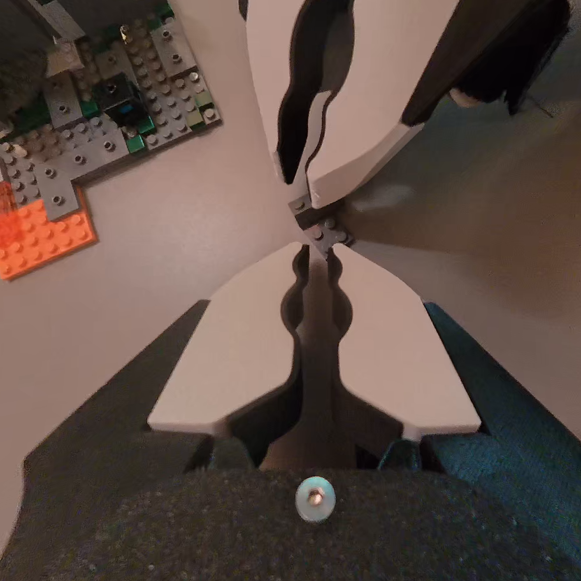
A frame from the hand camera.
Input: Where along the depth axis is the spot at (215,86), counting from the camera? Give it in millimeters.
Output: 175 millimeters.
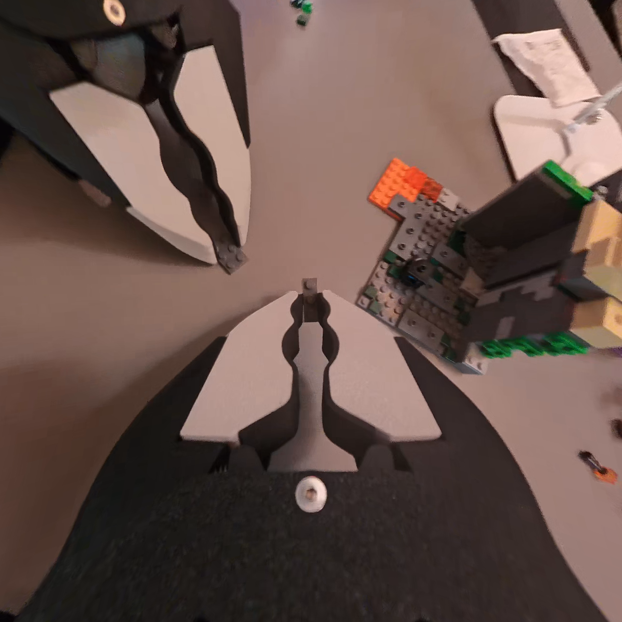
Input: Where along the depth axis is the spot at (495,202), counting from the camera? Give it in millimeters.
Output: 176 millimeters.
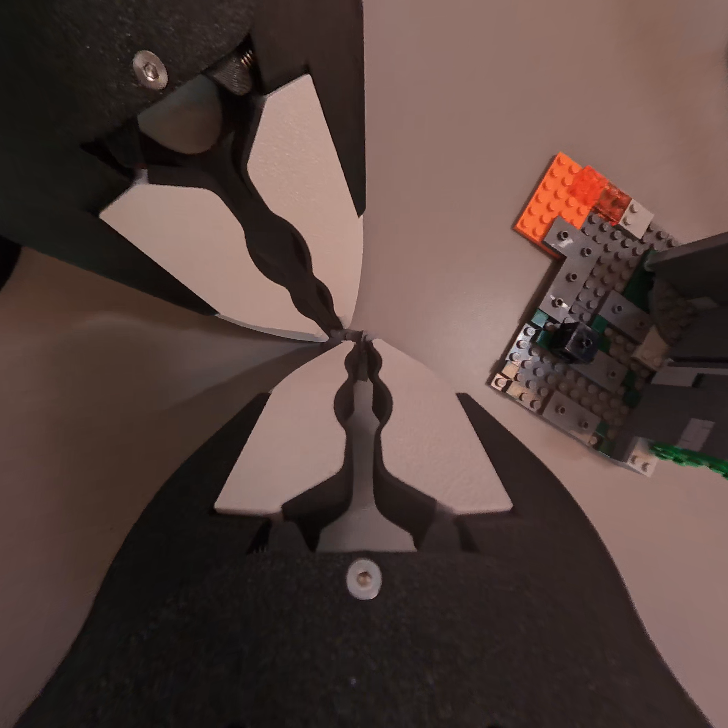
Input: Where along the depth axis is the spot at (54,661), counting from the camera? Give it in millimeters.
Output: 146 millimeters.
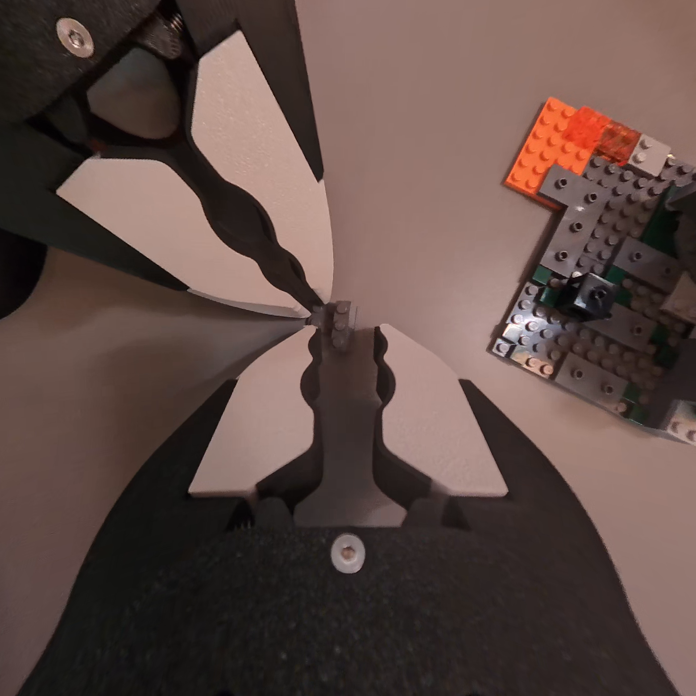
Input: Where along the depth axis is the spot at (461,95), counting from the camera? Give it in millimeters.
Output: 152 millimeters.
